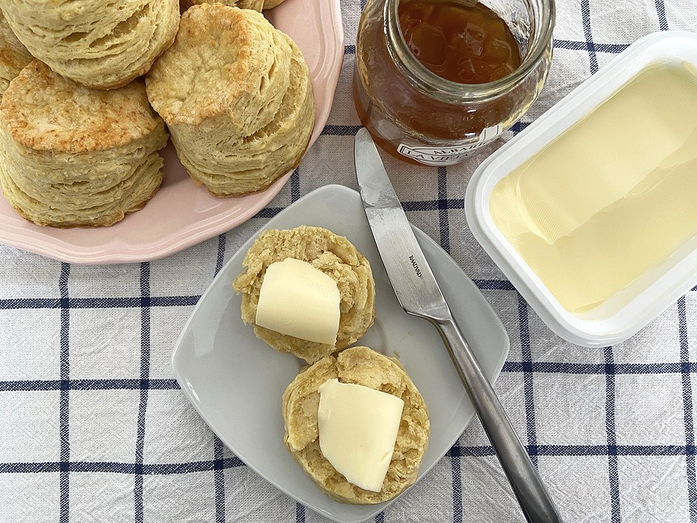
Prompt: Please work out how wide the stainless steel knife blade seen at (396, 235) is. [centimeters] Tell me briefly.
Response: I'd estimate 1.7 cm.

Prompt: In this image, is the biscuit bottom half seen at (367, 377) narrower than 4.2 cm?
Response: No.

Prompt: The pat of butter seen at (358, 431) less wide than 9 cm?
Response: Yes.

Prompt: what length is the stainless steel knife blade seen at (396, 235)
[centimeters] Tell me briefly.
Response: I'd put the stainless steel knife blade seen at (396, 235) at 9.3 cm.

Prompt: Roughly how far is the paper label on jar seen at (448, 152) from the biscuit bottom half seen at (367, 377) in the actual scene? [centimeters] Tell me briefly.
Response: About 11.0 cm, straight-line.

